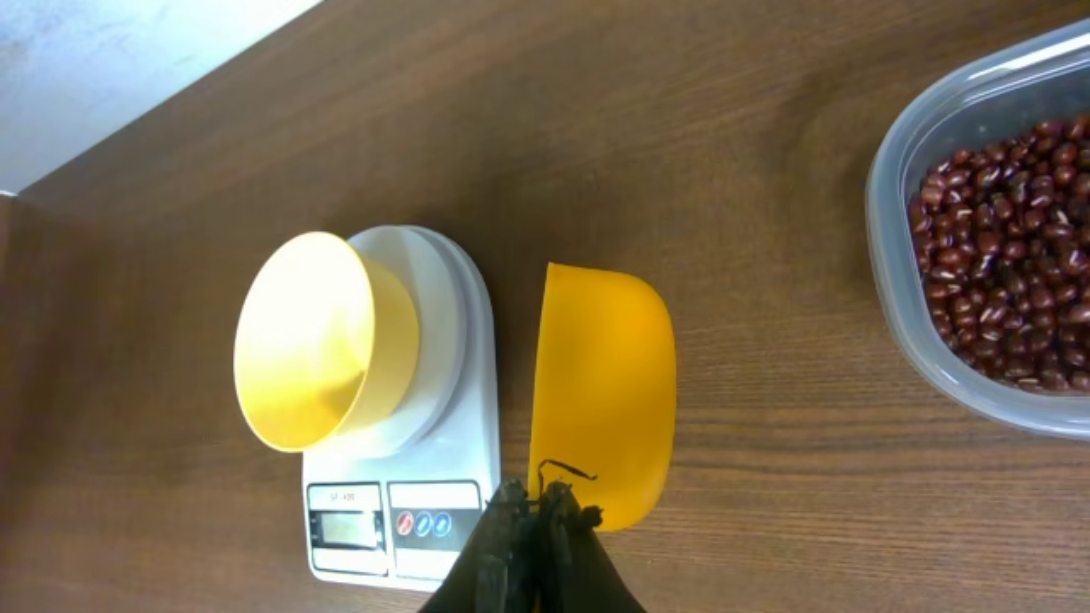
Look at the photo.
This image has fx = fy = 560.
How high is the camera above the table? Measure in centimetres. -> 27.5 cm.
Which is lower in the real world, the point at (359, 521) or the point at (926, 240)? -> The point at (359, 521).
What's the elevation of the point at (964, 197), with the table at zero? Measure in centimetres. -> 4.3 cm.
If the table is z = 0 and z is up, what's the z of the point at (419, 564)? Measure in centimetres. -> 1.6 cm.
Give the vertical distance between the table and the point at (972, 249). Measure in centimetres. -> 4.4 cm.
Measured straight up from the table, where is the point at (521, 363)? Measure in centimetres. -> 0.0 cm.
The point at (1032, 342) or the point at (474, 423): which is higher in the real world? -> The point at (1032, 342).
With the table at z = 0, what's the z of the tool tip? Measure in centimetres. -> 18.9 cm.
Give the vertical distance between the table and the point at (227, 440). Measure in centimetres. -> 0.0 cm.
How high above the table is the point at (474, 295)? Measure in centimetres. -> 2.3 cm.
